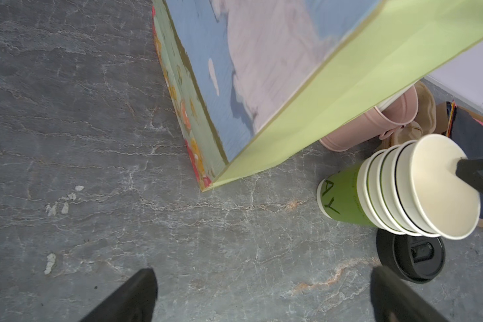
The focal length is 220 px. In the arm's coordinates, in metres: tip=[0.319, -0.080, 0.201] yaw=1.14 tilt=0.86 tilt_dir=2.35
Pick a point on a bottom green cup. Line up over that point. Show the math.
Bottom green cup: at (337, 192)
Where the gripper would land: (195, 254)
Gap right in the image ≈ 0.167 m
Gap up in the image ≈ 0.068 m
Image right, in the arm's axes = (cos(yaw), sin(yaw)) = (cos(1.14), sin(1.14)) = (0.418, 0.909)
Image up, in the arm's axes = (-sin(yaw), cos(yaw)) = (-0.909, 0.418)
Move = gap right × image right + gap up × image up = 0.167 × (0.418, 0.909) + 0.068 × (-0.909, 0.418) = (0.008, 0.180) m
New position = tip + move = (0.319, -0.080) + (0.008, 0.180) = (0.327, 0.100) m
Length of the move = √(0.008² + 0.180²) = 0.180 m
Already lined up (within 0.02 m)? 0.180 ≥ 0.02, so no
